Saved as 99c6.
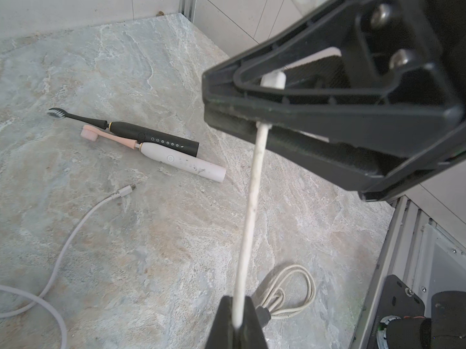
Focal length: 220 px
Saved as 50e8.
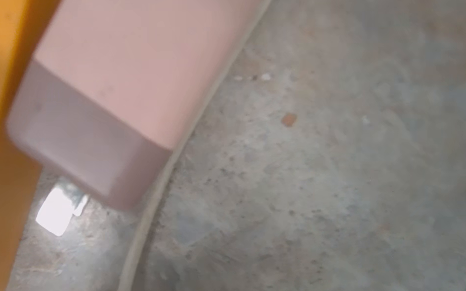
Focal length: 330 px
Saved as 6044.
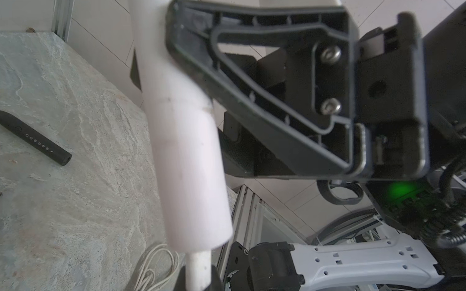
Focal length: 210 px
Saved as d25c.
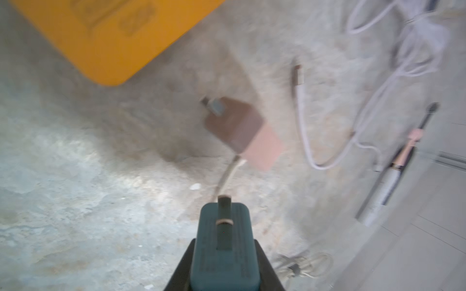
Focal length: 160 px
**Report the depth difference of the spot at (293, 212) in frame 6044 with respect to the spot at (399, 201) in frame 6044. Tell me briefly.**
Around 48.2 centimeters deeper.

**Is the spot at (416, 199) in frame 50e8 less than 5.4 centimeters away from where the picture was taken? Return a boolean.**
False

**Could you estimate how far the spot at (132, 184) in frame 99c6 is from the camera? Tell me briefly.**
Looks like 30.3 centimeters.

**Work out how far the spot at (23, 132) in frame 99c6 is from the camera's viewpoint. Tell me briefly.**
About 30.2 centimeters.

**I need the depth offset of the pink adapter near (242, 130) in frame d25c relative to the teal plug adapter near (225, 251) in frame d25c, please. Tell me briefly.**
Around 2.3 centimeters deeper.

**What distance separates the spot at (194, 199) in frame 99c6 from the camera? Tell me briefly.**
About 32.6 centimeters.

